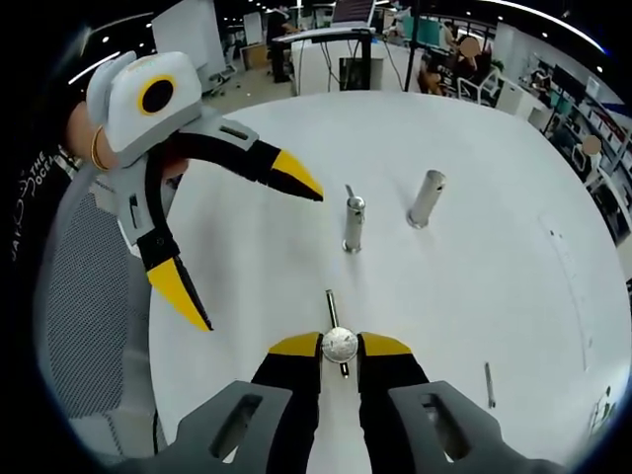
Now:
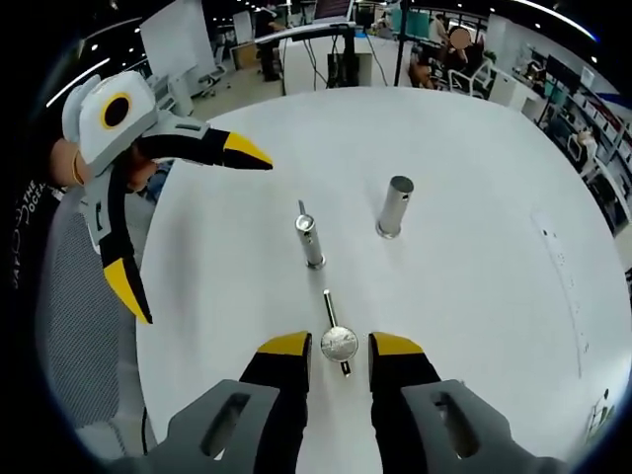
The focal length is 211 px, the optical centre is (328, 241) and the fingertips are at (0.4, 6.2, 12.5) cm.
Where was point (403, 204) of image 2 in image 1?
[436, 196]
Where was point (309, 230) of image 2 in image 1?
[360, 210]
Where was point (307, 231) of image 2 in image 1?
[358, 211]
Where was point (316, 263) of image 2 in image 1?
[354, 246]
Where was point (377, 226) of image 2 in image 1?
[408, 216]
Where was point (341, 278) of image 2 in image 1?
[376, 264]
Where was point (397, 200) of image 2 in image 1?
[431, 191]
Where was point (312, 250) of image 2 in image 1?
[356, 232]
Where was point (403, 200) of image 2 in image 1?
[437, 192]
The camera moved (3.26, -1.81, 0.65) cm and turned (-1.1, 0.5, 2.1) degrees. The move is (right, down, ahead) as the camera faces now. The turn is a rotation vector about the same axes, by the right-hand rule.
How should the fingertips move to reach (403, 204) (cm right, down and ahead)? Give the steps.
In image 1: (436, 196)
Lens distortion: too large to triangulate
Depth by eye ≈ 16.2 cm
Right of the camera ≈ 6.1 cm
Down from the camera ≈ -3.0 cm
From the fingertips = (right, down, depth) − fingertips = (6.1, -3.0, 16.2) − (0.4, 6.2, 12.5) = (5.7, -9.2, 3.7) cm
Between the fingers? no
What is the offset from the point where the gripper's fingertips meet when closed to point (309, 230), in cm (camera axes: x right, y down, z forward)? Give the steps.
In image 1: (360, 210)
Lens distortion: small
Corrected for the turn = (360, 210) rotated by (1.1, -0.5, -2.1) degrees = (357, 205)
Shift in x = 357 − 309 = 48 px
Pixels from centre = 357 − 328 = 29 px
Depth = (focal length × move right − pixels from centre × move ahead) ÷ shift = (211 × 3.26 − 29 × 0.65) ÷ 48 = (687.86 − 18.85) ÷ 48 = 669.01 ÷ 48 = 13.9 cm
Right of the camera = (x − centre x) × depth ÷ focal length = (309 − 328) × 13.9 ÷ 211 = -1.3 cm
Down from the camera = (y − centre y) × depth ÷ focal length = (230 − 241) × 13.9 ÷ 211 = -0.7 cm
From the fingertips = (right, down, depth) − fingertips = (-1.3, -0.7, 13.9) − (0.4, 6.2, 12.5) = (-1.7, -6.9, 1.4) cm
Between the fingers? no
